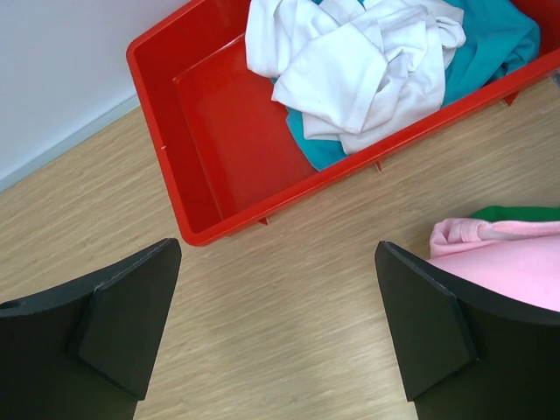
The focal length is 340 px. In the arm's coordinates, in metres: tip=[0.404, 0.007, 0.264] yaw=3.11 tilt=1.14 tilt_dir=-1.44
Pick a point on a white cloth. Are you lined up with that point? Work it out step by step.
White cloth: pixel (360, 70)
Where the gripper would land if lowered vertically: (354, 276)
Gap right in the picture ≈ 0.028 m
Gap up in the picture ≈ 0.185 m
Picture right, in the arm's axes = (cos(yaw), sin(yaw)) = (cos(3.11), sin(3.11)) = (-1.000, 0.032)
Picture up, in the arm's axes = (-sin(yaw), cos(yaw)) = (-0.032, -1.000)
Move = gap right · picture right + gap up · picture up = 0.028 · (-1.000, 0.032) + 0.185 · (-0.032, -1.000) = (-0.034, -0.184) m
Goal = tip + move = (0.404, 0.007) + (-0.034, -0.184) = (0.370, -0.177) m
Distance to move = √((-0.034)² + (-0.184)²) = 0.187 m
Lined up (within 0.02 m)? 0.187 ≥ 0.02, so no
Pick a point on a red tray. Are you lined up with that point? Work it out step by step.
Red tray: pixel (234, 165)
Where the gripper would land if lowered vertically: (354, 276)
Gap right in the picture ≈ -0.147 m
Gap up in the picture ≈ 0.141 m
Picture right, in the arm's axes = (cos(yaw), sin(yaw)) = (cos(3.11), sin(3.11)) = (-1.000, 0.032)
Picture up, in the arm's axes = (-sin(yaw), cos(yaw)) = (-0.032, -1.000)
Move = gap right · picture right + gap up · picture up = -0.147 · (-1.000, 0.032) + 0.141 · (-0.032, -1.000) = (0.142, -0.146) m
Goal = tip + move = (0.404, 0.007) + (0.142, -0.146) = (0.546, -0.139) m
Distance to move = √(0.142² + (-0.146)²) = 0.204 m
Lined up (within 0.02 m)? 0.204 ≥ 0.02, so no
